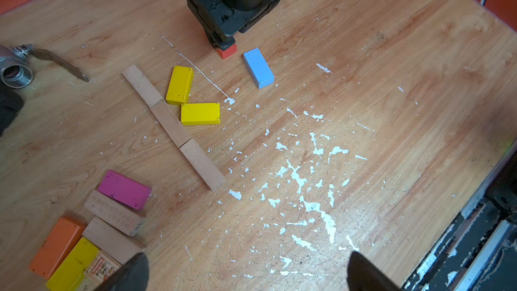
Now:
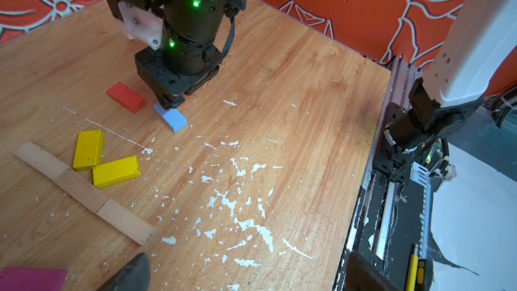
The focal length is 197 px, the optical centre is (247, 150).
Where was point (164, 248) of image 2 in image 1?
[230, 200]
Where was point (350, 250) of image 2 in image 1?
[421, 276]
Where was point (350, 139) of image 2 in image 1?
[465, 151]
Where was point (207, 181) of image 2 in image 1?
[280, 149]
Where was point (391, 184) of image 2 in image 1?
[504, 223]
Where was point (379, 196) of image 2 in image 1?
[480, 232]
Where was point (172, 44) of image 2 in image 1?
moved
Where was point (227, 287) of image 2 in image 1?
[279, 257]
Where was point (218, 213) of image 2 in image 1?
[285, 185]
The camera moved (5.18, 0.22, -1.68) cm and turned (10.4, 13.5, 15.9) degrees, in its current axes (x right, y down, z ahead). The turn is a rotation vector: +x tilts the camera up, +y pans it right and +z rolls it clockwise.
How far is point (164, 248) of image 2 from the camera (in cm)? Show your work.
Match in image 1: (230, 200)
Lens distortion: small, but non-square pixels can throw off triangulation
Estimated depth ≈ 26.8 cm
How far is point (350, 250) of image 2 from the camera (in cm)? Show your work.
Match in image 1: (421, 276)
Lens distortion: small, but non-square pixels can throw off triangulation
Estimated depth ≈ 31.2 cm
